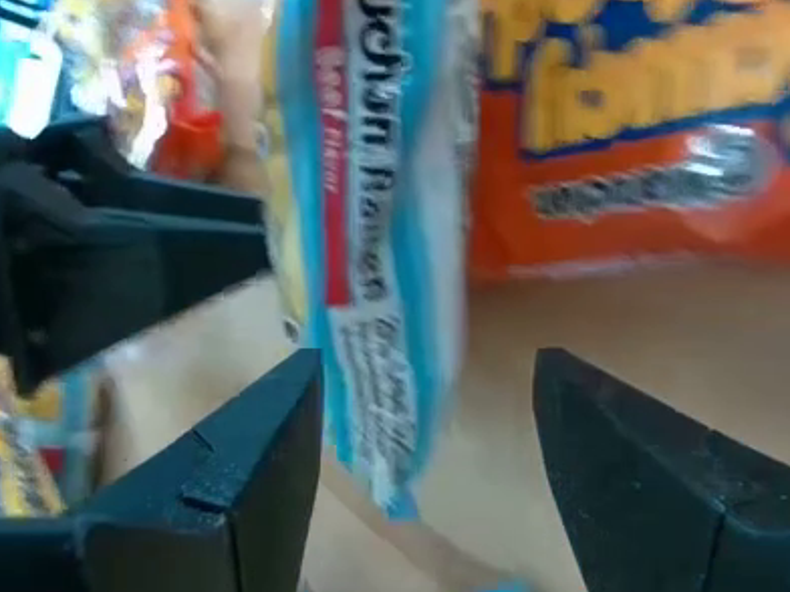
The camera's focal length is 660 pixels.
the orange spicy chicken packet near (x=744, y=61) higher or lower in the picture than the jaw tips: higher
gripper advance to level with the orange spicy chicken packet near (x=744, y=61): 1.7 cm
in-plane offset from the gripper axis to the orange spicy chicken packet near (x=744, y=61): right by 5.0 cm; up by 5.1 cm
